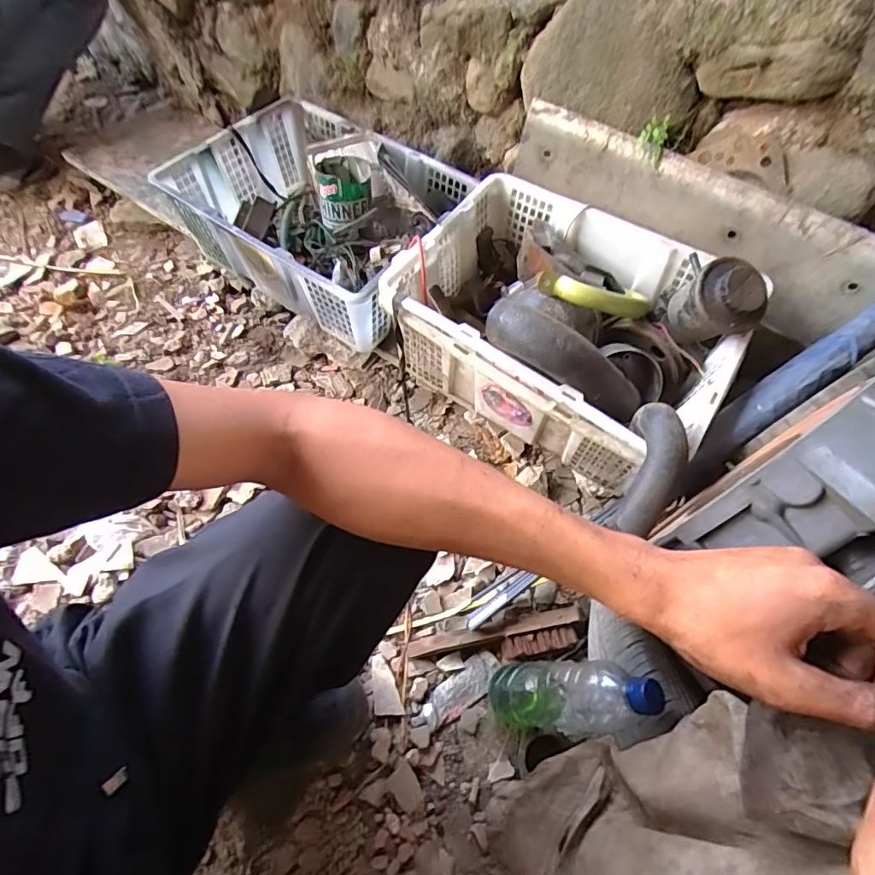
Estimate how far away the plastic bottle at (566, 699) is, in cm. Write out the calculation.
Edge pixels: (489, 699), (665, 699)
Physical size ~ 19.7 cm
Size in pixels = 665 - 489 = 176 px
Focal length ~ 490 px
Depth = focal length * physical size / size in pixels = 490 * 19.7 / 176 = 54.8 cm
